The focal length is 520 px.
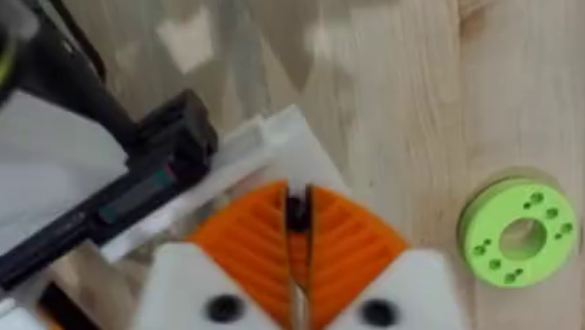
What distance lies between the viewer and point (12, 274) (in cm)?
18.7

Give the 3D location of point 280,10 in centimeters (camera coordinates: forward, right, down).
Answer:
(35.0, -0.8, -10.2)

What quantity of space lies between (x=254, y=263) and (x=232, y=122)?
221 millimetres

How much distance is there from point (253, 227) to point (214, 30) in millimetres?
214

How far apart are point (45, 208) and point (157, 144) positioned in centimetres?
4.1

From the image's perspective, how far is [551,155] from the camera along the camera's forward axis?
40.2 centimetres

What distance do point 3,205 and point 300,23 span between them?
0.248 metres

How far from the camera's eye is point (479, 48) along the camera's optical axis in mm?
371

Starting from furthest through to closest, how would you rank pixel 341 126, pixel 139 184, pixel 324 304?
pixel 341 126
pixel 139 184
pixel 324 304

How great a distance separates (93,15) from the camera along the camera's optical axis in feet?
1.119

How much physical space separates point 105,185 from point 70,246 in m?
0.029

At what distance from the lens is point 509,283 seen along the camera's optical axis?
413 millimetres

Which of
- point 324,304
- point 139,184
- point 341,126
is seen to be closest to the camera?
point 324,304

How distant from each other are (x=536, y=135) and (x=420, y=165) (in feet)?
0.296

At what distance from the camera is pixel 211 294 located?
141mm

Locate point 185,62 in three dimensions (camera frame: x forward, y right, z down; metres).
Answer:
(0.355, -0.072, -0.069)

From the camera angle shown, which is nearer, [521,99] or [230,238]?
[230,238]

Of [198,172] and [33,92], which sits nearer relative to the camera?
[33,92]

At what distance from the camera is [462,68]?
37.4 cm

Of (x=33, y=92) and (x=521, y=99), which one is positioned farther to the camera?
(x=521, y=99)

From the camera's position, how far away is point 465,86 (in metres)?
0.378

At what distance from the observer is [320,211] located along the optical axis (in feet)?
0.585

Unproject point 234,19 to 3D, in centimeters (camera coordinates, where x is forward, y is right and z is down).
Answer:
(34.9, -3.9, -9.7)
